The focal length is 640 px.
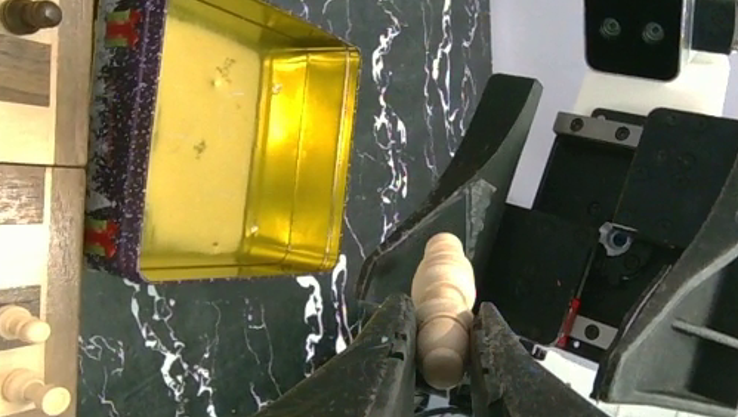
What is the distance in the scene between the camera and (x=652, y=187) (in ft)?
0.738

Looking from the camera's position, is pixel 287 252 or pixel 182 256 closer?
pixel 182 256

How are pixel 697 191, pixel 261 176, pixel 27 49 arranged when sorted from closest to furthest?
pixel 697 191 → pixel 27 49 → pixel 261 176

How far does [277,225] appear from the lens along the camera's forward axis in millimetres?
489

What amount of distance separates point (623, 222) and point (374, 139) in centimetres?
38.5

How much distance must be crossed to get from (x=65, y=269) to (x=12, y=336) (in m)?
0.041

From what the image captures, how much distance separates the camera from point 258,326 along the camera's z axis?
19.63 inches

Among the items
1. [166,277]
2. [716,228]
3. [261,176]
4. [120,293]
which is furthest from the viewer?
[261,176]

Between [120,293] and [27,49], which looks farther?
[120,293]

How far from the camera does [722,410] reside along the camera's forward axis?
0.618 ft

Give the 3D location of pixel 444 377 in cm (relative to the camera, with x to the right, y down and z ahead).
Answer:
(1.5, 3.4, 12.7)

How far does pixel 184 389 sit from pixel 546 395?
0.404 metres

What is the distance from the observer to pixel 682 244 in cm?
21.2

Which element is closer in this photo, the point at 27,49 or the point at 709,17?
the point at 709,17

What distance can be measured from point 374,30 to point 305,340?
0.913 ft

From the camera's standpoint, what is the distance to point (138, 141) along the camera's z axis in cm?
34.3

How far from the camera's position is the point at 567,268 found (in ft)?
0.776

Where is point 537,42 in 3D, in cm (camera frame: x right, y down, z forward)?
(20.8, -20.4, 77.1)

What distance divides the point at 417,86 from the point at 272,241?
0.826ft

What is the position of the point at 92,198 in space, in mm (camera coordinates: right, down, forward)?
(-146, -5, 363)

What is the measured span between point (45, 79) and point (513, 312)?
0.808 ft

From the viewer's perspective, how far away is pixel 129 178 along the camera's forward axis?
34.6cm

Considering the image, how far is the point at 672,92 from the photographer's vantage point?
0.813ft
